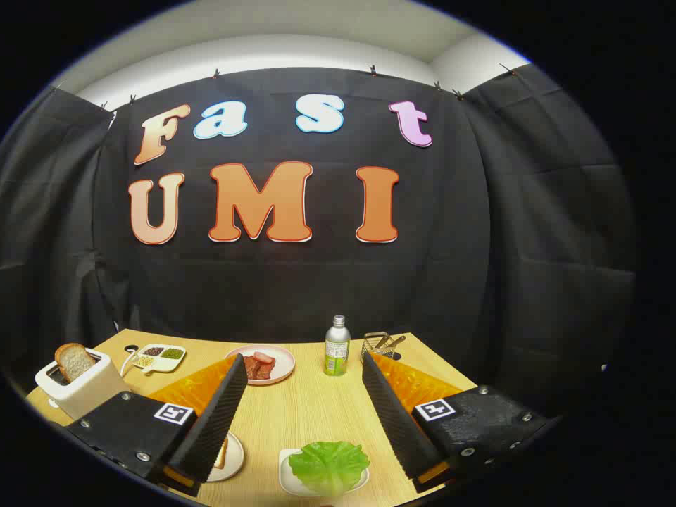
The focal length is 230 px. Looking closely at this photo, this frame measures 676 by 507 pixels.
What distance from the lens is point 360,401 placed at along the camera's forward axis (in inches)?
17.01

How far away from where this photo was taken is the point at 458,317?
34.16 inches

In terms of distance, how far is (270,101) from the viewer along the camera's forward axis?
71.9cm

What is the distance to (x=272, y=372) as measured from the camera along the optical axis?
53.0cm

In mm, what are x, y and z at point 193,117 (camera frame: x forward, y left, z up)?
(685, 591, 699)

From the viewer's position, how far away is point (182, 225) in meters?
0.741

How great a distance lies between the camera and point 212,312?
790 mm

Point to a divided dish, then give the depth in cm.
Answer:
(158,355), 46.8 cm

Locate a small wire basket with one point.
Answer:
[379,343]

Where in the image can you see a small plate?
(234,458)

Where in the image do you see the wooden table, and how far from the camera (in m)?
[298,415], 0.371 m

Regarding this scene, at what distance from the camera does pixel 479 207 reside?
84.1 cm

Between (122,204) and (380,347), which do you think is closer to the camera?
(380,347)

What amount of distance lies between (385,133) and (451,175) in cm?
33.3

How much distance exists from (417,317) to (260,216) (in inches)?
29.69

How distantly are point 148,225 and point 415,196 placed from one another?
1093 millimetres

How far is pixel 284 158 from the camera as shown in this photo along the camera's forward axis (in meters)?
0.751

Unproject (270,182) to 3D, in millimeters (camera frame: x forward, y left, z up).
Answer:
(750, 230, 291)

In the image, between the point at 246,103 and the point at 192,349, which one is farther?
the point at 246,103

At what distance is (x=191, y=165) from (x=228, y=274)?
532 millimetres

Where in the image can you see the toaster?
(84, 384)

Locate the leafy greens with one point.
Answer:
[330, 465]
